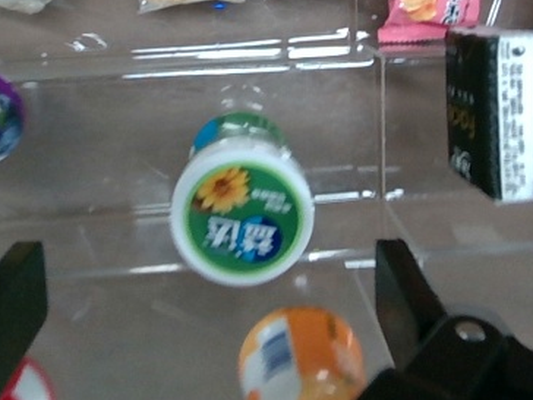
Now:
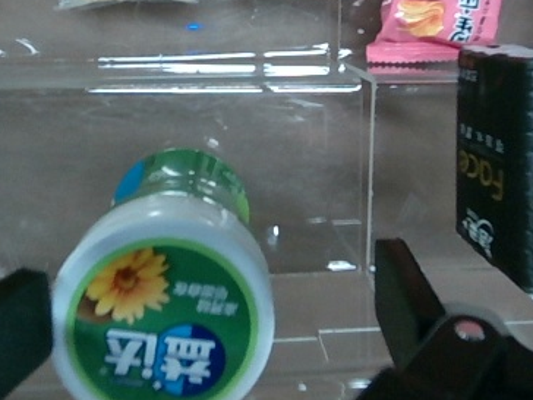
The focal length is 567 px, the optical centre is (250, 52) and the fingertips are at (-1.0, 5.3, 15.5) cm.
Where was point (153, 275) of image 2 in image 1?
[240, 184]
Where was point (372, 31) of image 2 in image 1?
[382, 17]
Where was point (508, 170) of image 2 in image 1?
[478, 115]
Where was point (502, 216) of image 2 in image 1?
[475, 148]
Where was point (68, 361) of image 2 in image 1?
[183, 236]
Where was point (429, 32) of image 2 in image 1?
[426, 17]
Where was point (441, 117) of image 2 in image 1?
[436, 82]
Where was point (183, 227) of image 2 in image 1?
[258, 155]
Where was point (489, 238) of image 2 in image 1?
[468, 164]
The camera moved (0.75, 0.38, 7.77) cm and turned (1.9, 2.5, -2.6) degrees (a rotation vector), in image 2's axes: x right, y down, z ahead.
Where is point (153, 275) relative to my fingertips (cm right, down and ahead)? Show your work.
Match in image 1: (240, 184)
Lens distortion: small
With the camera's turn undone = (240, 184) rotated by (-1.9, -2.5, 2.6) degrees = (209, 203)
Disparity in y = 203 - 275 = -72 px
Pixels from centre = 203 - 52 = 151 px
Depth = (focal length × move down - pixels from centre × move ahead) / disparity = (567 × 0.38 - 151 × 7.77) / (-72) = (215.46 - 1173.27) / (-72) = -957.81 / (-72) = 13.3 cm
Right of the camera = (x - centre x) × depth / focal length = (153 - 250) × 13.3 / 567 = -2.3 cm
Down from the camera = (y - centre y) × depth / focal length = (275 - 52) × 13.3 / 567 = 5.2 cm
From the fingertips = (right, down, depth) - fingertips = (-2.3, 5.2, 13.3) - (-1.0, 5.3, 15.5) = (-1.3, -0.1, -2.2) cm
Between the fingers? yes
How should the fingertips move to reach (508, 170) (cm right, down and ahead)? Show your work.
Match in image 1: (478, 115)
Lens distortion: small
With the camera's turn undone = (478, 115) rotated by (-1.9, -2.5, 2.6) degrees = (447, 143)
Disparity in x = 447 - 508 = -61 px
Pixels from centre = 447 - 250 = 197 px
Depth = (focal length × move right - pixels from centre × move ahead) / disparity = (567 × 0.75 - 197 × 7.77) / (-61) = (425.25 - 1530.69) / (-61) = -1105.44 / (-61) = 18.1 cm
Right of the camera = (x - centre x) × depth / focal length = (508 - 250) × 18.1 / 567 = 8.2 cm
Down from the camera = (y - centre y) × depth / focal length = (170 - 52) × 18.1 / 567 = 3.8 cm
From the fingertips = (right, down, depth) - fingertips = (8.2, 3.8, 18.1) - (-1.0, 5.3, 15.5) = (9.2, -1.5, 2.6) cm
Between the fingers? no
